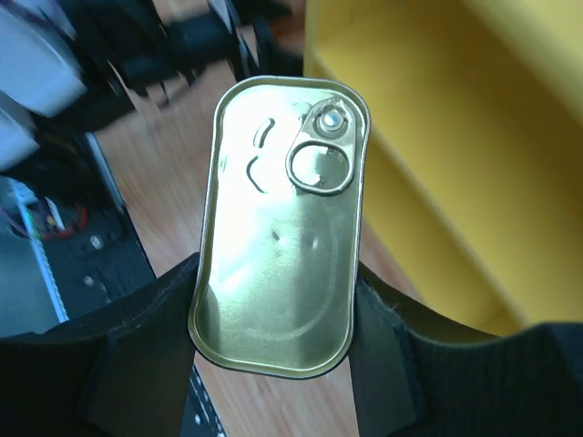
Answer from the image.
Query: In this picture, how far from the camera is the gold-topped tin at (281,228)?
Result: 11.9 cm
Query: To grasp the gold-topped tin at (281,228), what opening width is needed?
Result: 5.3 cm
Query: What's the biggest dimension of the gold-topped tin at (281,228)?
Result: 10.2 cm
